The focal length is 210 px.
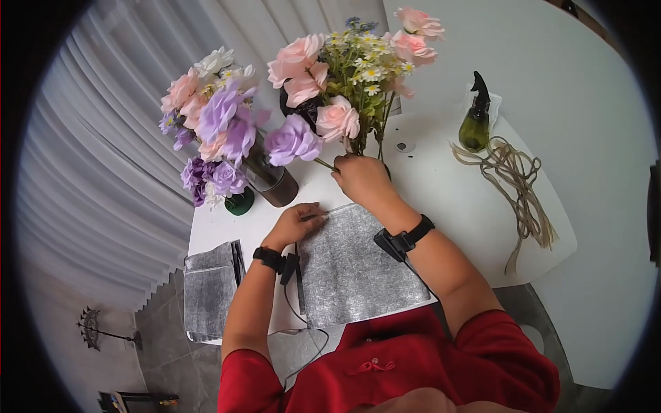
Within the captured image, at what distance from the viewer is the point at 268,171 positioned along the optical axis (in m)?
0.504

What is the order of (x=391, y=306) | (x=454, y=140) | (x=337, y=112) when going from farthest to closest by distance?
(x=454, y=140) > (x=391, y=306) > (x=337, y=112)

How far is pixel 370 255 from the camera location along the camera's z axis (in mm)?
451

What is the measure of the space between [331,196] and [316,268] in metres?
0.202

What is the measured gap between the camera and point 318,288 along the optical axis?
0.441 m

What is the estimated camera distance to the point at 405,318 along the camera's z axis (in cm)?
45.5

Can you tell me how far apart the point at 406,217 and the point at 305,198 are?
0.321 metres

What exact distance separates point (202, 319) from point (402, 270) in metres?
0.580

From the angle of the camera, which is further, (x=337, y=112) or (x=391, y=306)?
(x=391, y=306)

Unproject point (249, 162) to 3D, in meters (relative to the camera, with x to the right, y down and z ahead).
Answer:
(-0.207, -0.116, 0.441)

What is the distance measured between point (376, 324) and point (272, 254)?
0.320 meters

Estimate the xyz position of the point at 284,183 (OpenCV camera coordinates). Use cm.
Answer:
(-14.4, -7.6, 52.7)

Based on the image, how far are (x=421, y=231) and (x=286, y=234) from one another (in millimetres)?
262

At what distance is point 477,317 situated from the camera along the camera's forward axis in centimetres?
22.3

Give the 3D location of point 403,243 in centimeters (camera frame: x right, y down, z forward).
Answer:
(10.6, 5.1, 34.3)

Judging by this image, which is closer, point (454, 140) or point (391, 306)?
point (391, 306)

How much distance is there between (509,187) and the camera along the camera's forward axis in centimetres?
41.1

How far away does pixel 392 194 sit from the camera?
343mm

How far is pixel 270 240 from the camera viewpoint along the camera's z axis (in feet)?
1.371

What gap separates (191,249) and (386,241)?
0.680 meters

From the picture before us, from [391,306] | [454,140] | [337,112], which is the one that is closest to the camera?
[337,112]

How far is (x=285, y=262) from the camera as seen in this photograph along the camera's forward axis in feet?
1.434
